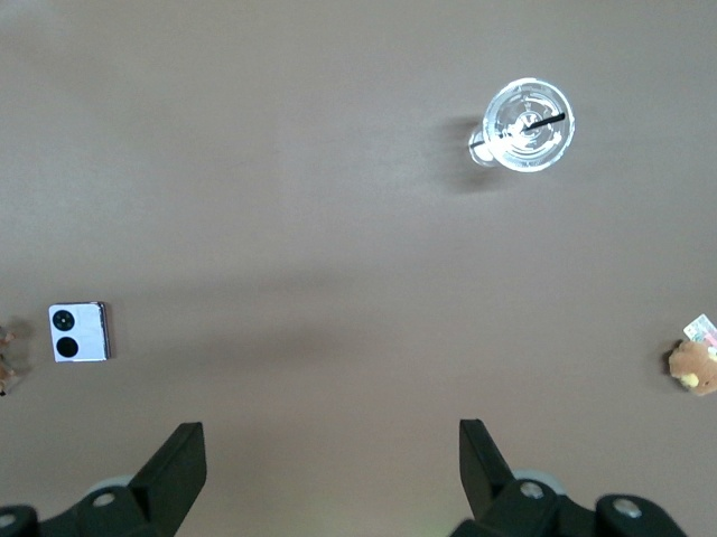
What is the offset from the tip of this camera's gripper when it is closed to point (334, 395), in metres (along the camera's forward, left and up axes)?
(0.488, 0.030, -0.129)

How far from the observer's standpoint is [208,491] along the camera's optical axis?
2.223 ft

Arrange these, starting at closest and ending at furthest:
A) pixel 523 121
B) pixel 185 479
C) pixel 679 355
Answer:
pixel 185 479, pixel 523 121, pixel 679 355

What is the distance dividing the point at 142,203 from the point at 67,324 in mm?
208

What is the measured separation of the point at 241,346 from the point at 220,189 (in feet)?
0.75

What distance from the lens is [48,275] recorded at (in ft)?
2.06

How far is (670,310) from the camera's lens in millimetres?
628

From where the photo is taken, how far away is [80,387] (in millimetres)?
654

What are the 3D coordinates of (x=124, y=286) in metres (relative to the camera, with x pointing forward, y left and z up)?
(0.630, 0.346, -0.024)

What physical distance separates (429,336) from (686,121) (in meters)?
0.46

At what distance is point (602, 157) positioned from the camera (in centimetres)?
59.7

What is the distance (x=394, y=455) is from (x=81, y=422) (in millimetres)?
487

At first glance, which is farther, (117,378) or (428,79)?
(117,378)

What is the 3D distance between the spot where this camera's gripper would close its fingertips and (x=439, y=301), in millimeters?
482

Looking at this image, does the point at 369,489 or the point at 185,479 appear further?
the point at 369,489

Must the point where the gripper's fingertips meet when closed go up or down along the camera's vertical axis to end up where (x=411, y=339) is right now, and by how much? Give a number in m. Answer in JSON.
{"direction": "down", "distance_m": 0.042}

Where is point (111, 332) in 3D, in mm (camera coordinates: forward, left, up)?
(640, 372, -93)

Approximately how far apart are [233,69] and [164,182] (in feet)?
0.60

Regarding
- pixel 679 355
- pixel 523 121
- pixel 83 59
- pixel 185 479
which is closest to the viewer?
pixel 185 479

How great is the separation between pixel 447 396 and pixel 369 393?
11.8 cm

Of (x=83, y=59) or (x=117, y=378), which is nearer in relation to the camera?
(x=83, y=59)

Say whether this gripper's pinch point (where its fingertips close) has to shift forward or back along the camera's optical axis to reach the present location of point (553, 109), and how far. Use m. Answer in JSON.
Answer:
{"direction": "forward", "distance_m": 0.278}

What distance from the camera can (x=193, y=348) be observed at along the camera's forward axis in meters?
0.64

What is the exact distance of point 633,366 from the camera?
0.64m

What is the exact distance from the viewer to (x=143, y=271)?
62.6cm

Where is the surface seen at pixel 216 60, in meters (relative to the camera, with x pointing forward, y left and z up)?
(0.583, 0.196, 0.284)

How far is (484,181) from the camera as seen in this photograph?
1.981 feet
